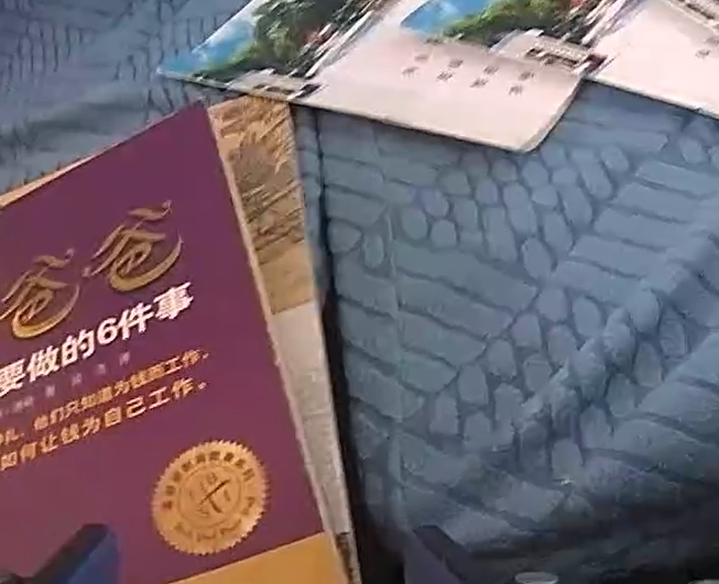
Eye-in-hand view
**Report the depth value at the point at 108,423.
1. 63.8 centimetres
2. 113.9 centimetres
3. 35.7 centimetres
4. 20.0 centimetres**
4. 20.0 centimetres

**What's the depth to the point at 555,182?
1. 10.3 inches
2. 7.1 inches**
1. 10.3 inches

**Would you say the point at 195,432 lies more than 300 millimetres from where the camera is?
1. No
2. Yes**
1. No

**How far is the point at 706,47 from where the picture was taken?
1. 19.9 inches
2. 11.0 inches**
2. 11.0 inches

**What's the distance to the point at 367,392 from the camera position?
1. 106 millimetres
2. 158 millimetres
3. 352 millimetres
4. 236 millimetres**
4. 236 millimetres

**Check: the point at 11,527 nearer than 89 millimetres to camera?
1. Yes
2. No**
2. No

